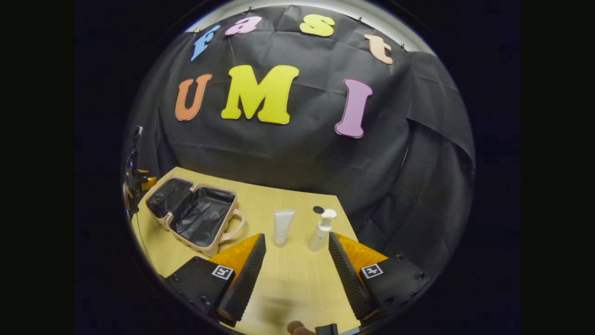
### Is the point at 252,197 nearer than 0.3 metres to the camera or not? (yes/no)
No.

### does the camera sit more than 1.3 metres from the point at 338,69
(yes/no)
No.

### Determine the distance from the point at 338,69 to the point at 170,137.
About 1.06 metres.

